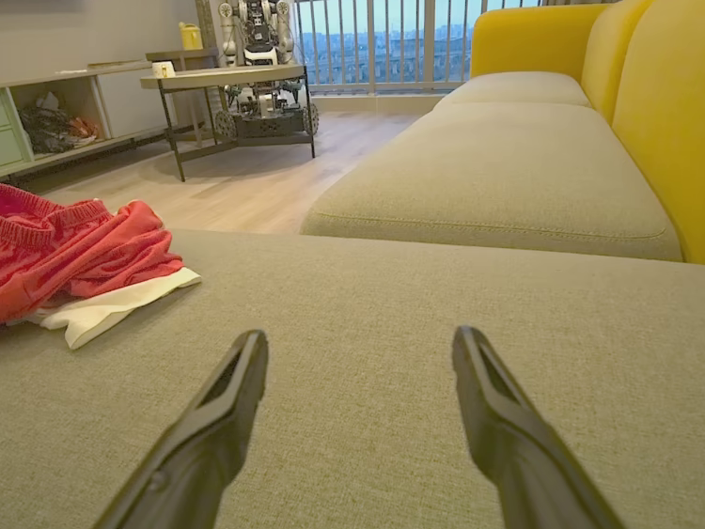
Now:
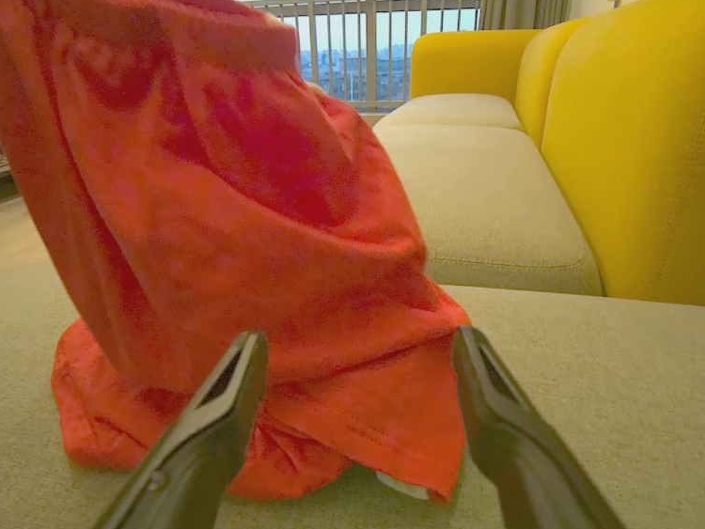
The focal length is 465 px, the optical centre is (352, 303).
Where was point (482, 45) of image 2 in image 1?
[546, 21]
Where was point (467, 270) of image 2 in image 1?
[547, 239]
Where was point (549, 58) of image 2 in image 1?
[621, 33]
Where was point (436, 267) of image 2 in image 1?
[515, 236]
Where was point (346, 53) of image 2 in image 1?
[403, 33]
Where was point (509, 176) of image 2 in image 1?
[584, 151]
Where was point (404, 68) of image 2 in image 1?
[463, 47]
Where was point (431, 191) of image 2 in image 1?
[506, 164]
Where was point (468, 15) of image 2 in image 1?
out of view
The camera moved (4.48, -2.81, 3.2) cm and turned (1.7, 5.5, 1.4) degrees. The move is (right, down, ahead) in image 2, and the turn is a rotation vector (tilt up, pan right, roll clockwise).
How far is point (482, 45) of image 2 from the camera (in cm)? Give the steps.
Same point in image 1: (546, 21)
Lens distortion: small
Corrected for the turn = (546, 21) rotated by (-1.7, -5.5, -1.4) degrees = (486, 45)
Disparity in x = 486 − 482 = 4 px, too small to triangulate
Estimated depth ≈ 250.7 cm
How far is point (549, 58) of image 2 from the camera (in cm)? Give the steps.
Same point in image 1: (621, 33)
Lens distortion: small
Corrected for the turn = (621, 33) rotated by (-1.7, -5.5, -1.4) degrees = (555, 58)
Disparity in x = 555 − 549 = 6 px, too small to triangulate
Estimated depth ≈ 148.8 cm
